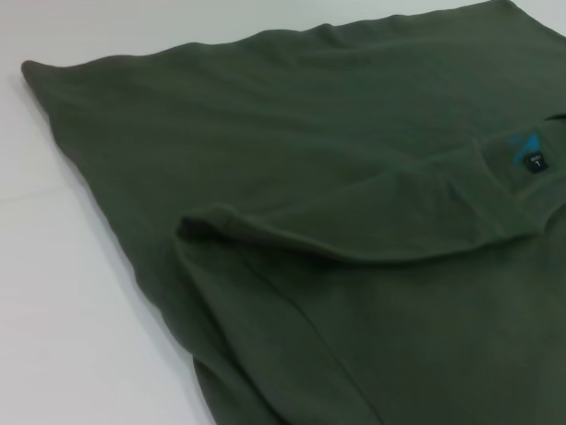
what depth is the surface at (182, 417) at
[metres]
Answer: 0.232 m
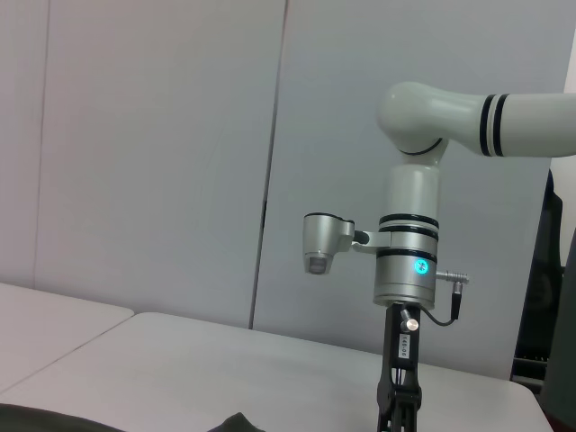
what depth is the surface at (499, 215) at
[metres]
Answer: 0.763 m
